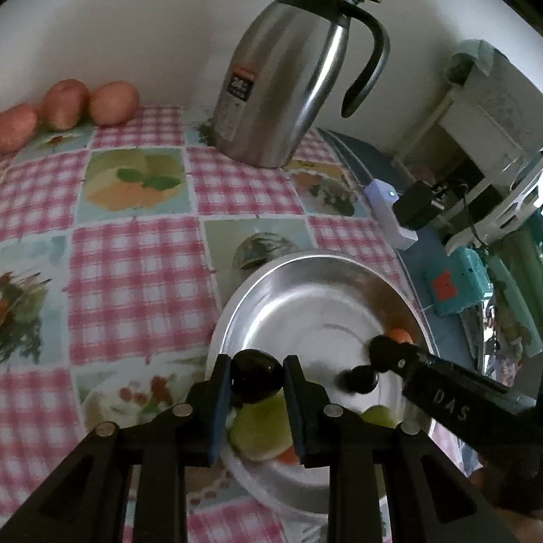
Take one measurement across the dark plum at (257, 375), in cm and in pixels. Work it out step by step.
Real size: about 2.6 cm
Edge pixels: (256, 349), (259, 401)
Size in pixels = sqrt((259 - 256)^2 + (401 - 349)^2) = 52 px
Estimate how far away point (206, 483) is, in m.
0.144
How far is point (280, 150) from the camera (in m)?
0.288
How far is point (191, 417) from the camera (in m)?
0.076
